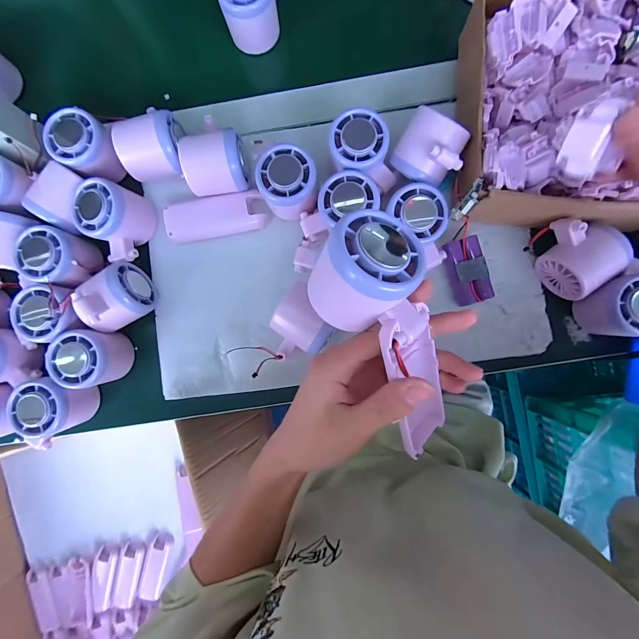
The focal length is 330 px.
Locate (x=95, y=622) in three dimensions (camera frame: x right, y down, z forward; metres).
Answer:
(-0.393, 0.531, 0.576)

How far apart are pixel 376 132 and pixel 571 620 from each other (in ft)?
1.205

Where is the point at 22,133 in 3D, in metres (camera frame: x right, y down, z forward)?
(-0.299, -0.188, 0.331)

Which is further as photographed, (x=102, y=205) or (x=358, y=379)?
(x=102, y=205)

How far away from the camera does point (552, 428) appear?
61.7 cm

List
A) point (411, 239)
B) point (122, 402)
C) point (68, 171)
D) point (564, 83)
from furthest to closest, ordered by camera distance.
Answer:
1. point (122, 402)
2. point (68, 171)
3. point (564, 83)
4. point (411, 239)

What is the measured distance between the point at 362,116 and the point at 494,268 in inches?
7.85

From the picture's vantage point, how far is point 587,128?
180 millimetres

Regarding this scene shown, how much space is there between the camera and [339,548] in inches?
9.77

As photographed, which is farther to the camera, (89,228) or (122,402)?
(122,402)

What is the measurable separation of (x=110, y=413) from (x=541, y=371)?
2.854 ft

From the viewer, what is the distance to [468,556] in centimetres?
23.5

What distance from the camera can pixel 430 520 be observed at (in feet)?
0.920

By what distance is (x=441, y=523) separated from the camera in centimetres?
27.7

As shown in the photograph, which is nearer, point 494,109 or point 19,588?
point 494,109

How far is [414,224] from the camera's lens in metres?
0.295

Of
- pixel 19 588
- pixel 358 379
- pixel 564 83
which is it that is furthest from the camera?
pixel 19 588

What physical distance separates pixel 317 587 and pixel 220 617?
0.084m

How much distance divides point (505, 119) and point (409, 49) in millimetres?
199

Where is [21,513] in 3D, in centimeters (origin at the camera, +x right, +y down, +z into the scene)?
(-54.0, 35.0, 59.5)

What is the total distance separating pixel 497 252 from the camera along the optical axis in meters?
0.340

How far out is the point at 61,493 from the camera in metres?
0.606
